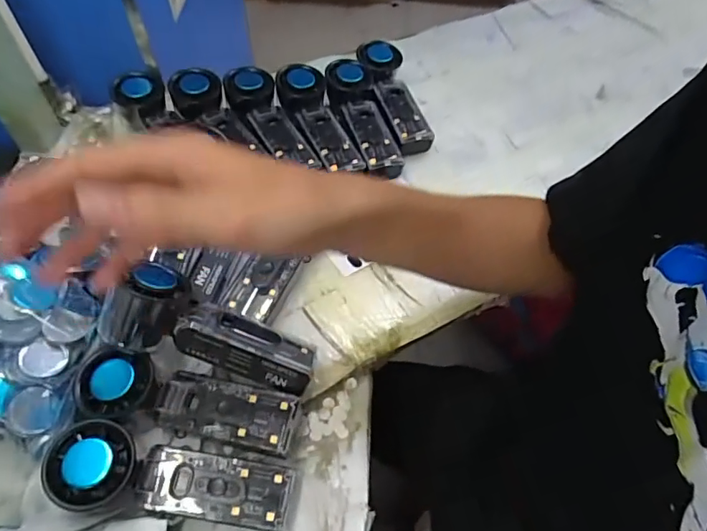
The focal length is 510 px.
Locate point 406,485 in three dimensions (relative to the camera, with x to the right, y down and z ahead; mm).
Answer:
(60, 251, 586)

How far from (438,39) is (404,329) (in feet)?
1.60

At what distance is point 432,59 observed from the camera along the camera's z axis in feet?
2.37

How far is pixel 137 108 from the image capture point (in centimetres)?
55.7

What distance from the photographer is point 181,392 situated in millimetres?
389

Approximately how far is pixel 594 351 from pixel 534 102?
0.32m

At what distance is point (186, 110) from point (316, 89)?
14.6cm

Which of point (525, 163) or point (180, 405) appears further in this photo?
point (525, 163)

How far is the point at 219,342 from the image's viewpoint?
379 millimetres

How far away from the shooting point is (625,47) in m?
0.74

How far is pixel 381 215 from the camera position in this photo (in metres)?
0.28

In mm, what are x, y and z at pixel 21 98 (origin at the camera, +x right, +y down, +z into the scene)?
(-386, -194, 597)

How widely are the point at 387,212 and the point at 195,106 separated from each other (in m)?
0.37

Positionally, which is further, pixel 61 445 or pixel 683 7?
pixel 683 7

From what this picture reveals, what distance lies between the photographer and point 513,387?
2.040ft

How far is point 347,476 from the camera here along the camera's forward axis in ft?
1.30

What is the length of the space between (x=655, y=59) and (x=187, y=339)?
0.74m

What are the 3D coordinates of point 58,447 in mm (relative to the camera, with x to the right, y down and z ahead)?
(-201, 124, 350)

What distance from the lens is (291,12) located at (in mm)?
2177

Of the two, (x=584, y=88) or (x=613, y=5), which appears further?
(x=613, y=5)

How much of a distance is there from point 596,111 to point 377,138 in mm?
299

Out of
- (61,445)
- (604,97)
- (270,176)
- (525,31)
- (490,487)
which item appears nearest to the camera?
(270,176)

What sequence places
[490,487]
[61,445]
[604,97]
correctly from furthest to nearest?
[604,97] → [490,487] → [61,445]
